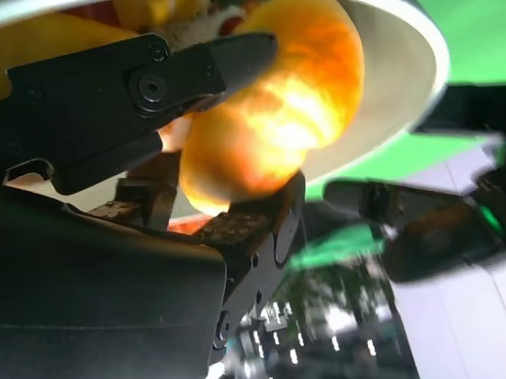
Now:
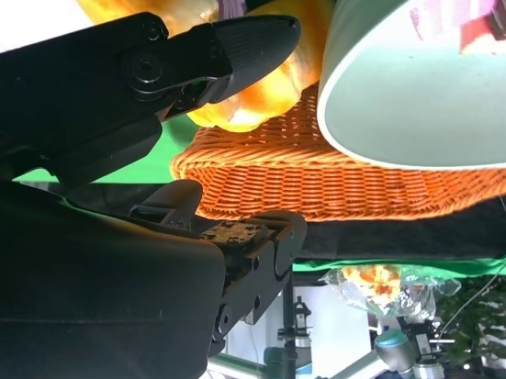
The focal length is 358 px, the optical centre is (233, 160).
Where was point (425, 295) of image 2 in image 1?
hidden
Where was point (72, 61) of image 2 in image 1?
on the gripper
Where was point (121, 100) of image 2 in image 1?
on the gripper
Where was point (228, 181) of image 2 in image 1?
out of view
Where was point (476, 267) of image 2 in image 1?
hidden
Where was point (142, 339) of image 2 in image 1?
on the gripper
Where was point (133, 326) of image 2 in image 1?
on the gripper
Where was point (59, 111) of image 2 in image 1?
on the gripper
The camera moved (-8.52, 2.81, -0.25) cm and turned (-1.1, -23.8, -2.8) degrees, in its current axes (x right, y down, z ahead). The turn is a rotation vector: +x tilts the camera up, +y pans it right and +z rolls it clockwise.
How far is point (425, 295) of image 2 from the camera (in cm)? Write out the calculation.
Match in image 1: hidden, so can't triangulate
Depth ≈ 88.1 cm
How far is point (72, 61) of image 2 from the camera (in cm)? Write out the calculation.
Match in image 1: it moves with the camera, so can't triangulate
Depth ≈ 7.3 cm
